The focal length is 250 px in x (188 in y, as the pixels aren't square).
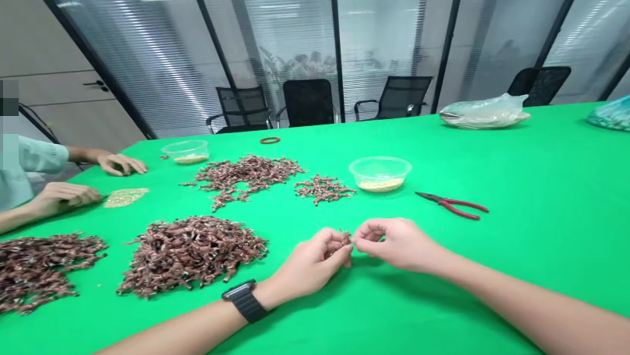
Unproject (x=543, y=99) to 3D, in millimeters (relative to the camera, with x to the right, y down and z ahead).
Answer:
(1510, -682, 1607)

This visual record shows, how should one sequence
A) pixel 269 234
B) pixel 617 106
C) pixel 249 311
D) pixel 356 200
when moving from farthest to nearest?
pixel 617 106 → pixel 356 200 → pixel 269 234 → pixel 249 311

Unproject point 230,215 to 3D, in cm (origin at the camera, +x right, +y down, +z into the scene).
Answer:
(-17.9, 10.9, 53.5)

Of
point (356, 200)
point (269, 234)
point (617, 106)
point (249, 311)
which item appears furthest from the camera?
point (617, 106)

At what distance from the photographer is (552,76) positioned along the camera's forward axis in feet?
5.043

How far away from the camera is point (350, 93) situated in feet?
14.840

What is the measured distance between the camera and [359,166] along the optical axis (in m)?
0.578

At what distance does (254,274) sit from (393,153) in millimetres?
626

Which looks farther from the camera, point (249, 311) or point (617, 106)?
point (617, 106)

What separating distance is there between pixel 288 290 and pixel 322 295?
2.10 inches

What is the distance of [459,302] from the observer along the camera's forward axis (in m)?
0.257

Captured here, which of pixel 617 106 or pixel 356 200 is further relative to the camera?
pixel 617 106

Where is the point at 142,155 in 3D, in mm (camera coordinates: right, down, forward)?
(-648, -101, 1037)

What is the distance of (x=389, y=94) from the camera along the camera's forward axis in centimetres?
234.0

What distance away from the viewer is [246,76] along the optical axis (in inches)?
143.70

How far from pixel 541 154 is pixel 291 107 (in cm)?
206.3

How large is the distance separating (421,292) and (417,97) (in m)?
2.431

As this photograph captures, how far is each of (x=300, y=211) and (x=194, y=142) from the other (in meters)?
0.583

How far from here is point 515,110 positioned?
87.5cm

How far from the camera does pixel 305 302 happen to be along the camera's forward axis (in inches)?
11.27

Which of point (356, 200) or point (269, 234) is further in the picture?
point (356, 200)

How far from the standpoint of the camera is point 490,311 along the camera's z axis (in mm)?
240

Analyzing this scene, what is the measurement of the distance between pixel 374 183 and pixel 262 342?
1.437ft
